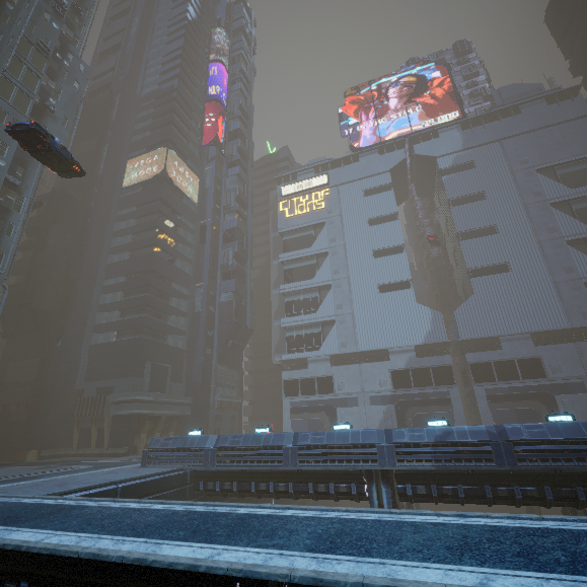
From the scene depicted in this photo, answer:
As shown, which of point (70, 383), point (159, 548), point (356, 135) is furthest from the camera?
point (356, 135)

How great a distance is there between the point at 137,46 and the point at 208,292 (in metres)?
53.4

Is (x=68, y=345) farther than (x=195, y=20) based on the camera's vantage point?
No

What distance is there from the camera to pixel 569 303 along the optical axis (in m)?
40.3

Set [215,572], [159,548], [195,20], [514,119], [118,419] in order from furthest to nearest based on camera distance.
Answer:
[195,20], [514,119], [118,419], [159,548], [215,572]

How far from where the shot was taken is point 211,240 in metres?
54.6

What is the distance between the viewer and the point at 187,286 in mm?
50922

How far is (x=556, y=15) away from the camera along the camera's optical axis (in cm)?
5689

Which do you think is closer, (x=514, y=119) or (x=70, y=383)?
(x=70, y=383)

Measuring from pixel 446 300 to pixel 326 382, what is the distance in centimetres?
3960

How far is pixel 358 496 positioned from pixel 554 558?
15463 mm

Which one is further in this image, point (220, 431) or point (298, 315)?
point (298, 315)

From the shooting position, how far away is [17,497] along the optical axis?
14.3m

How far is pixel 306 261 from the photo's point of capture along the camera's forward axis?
185 feet

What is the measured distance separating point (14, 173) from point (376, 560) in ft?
130

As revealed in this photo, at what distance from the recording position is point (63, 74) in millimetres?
36658

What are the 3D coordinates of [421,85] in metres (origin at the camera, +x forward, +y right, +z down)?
(59.55, 23.55, -38.36)

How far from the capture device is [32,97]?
31.0 meters

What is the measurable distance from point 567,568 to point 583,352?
4381 cm

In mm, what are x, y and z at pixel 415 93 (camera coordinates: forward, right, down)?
(59406, 22369, -36773)

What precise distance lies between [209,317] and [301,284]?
15.9 meters

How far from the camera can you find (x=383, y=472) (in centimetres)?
1931

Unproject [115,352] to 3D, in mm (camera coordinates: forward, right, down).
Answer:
(41101, -22655, 7432)
